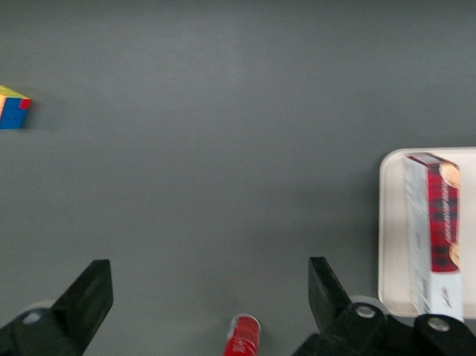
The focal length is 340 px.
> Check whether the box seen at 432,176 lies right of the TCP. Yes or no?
yes
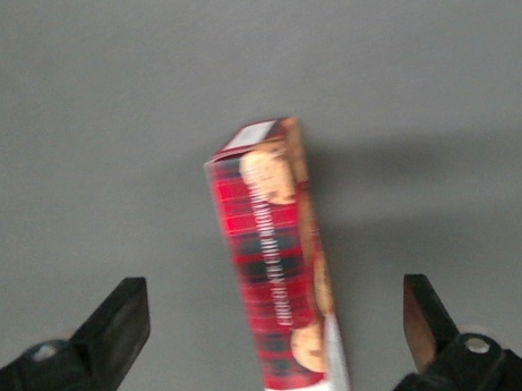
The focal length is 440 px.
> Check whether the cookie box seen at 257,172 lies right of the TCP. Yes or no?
no
